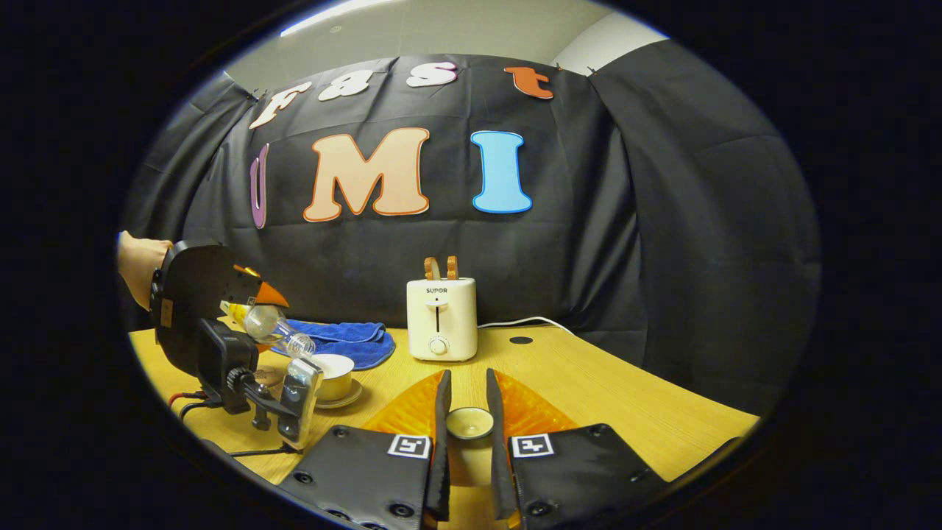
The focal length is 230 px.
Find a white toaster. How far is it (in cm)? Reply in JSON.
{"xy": [439, 299], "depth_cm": 42.0}
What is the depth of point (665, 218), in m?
0.47
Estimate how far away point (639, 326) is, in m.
0.57
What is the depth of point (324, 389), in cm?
20.8
